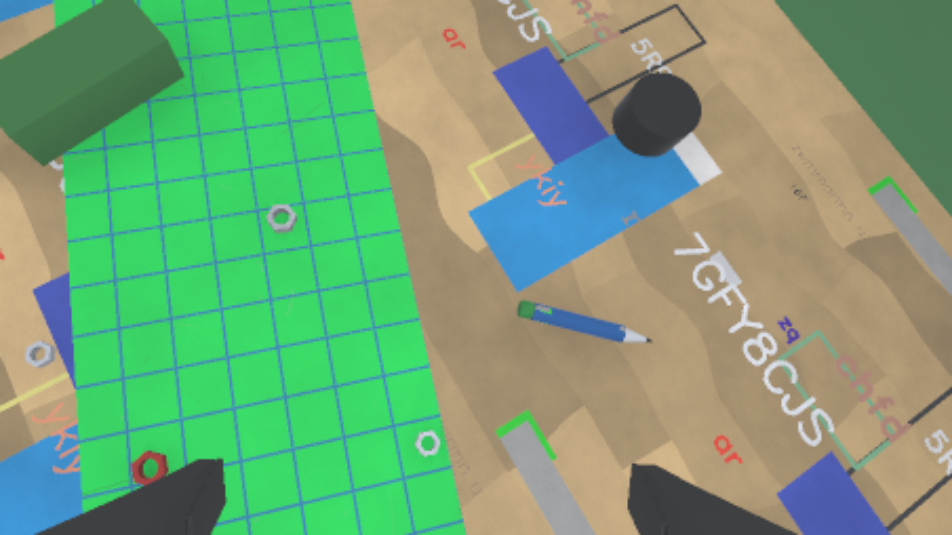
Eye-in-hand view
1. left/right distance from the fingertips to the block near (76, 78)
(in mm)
Left: 206 millimetres.
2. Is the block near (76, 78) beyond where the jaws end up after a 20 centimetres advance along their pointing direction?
Yes.
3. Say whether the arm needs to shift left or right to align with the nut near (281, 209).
Left.
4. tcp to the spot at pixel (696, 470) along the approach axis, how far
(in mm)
About 215 millimetres.
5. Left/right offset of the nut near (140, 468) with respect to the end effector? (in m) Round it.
Left: 0.16 metres.
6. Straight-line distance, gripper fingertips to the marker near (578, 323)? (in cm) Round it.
About 27 centimetres.
